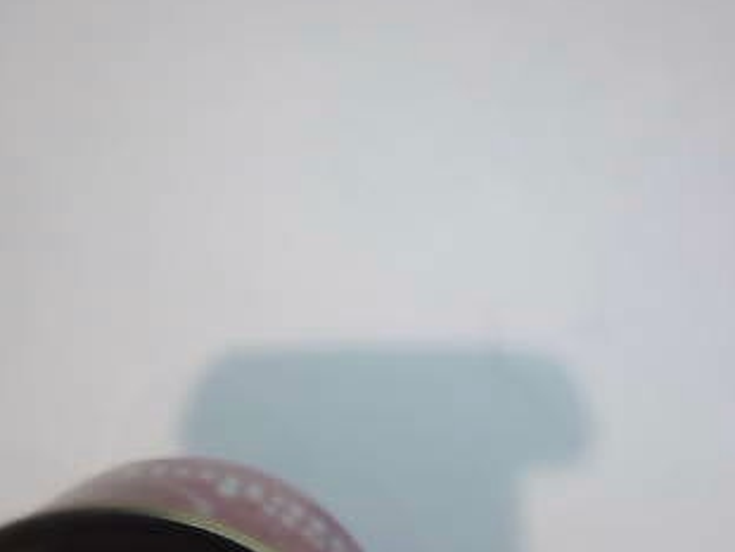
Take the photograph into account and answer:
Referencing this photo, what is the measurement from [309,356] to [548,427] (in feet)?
0.180

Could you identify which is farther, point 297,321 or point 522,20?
point 522,20

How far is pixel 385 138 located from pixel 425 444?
0.075 metres

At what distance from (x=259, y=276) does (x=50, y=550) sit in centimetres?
16.2

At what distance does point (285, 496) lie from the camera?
0.234 m

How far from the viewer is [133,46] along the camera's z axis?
0.895ft

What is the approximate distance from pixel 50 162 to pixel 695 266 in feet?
0.503

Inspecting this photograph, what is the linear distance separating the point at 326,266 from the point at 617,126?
0.076m

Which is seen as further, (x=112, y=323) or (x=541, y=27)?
(x=541, y=27)

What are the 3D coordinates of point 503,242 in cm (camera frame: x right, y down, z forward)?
(3.1, -0.7, 25.6)

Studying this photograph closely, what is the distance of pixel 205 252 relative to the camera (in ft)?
0.833

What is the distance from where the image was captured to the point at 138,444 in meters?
0.238

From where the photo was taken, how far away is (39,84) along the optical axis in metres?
0.269

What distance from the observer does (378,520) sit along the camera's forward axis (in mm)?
234

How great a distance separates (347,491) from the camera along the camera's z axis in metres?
0.235

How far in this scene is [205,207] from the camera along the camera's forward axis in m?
0.258

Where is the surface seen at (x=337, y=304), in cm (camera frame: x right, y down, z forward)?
(-0.7, 0.7, 25.0)

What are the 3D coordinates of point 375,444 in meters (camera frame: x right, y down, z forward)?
(0.002, 0.037, 0.239)

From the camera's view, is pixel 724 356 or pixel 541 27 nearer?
pixel 724 356

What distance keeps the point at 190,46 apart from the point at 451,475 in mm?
124

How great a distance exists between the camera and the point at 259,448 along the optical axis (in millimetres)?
238
